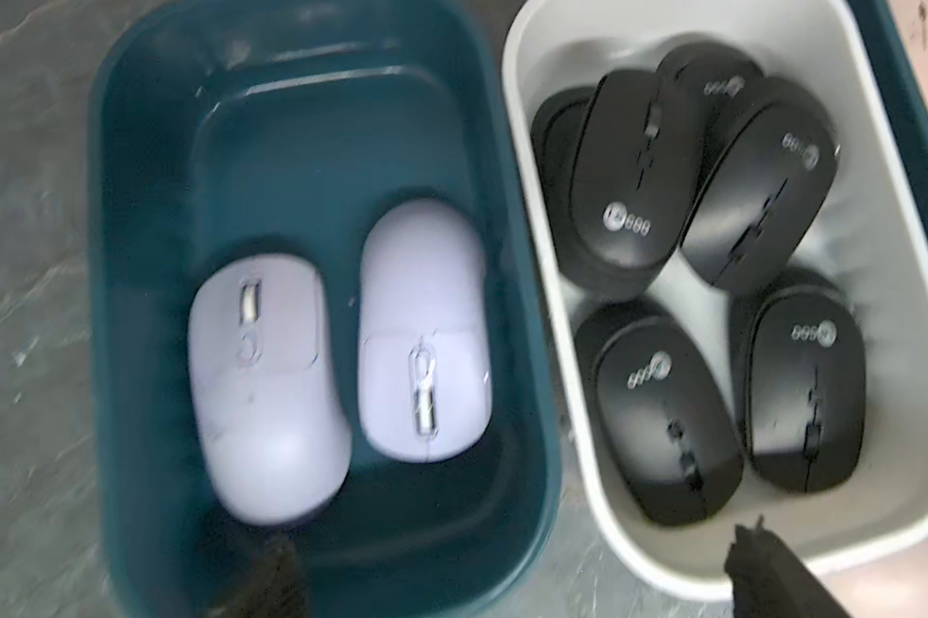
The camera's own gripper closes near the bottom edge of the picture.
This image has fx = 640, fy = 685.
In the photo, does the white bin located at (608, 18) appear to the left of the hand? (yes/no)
No
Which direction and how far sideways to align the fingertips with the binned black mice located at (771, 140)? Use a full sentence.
The lateral offset of the binned black mice located at (771, 140) from the gripper fingertips is 0.109 m to the right.
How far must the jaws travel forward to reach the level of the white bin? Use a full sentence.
The forward offset of the white bin from the gripper's fingertips along the tool axis is 0.256 m.
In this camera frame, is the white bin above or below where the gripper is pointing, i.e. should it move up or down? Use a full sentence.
For the fingers to point right at the white bin, the wrist-cam view says move up.
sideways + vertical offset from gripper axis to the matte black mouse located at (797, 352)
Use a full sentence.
To center the matte black mouse located at (797, 352) on the tool axis, the gripper moves 0.124 m to the right and 0.091 m down.
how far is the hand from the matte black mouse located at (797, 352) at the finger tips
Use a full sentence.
The matte black mouse located at (797, 352) sits 0.227 m from the gripper's fingertips.
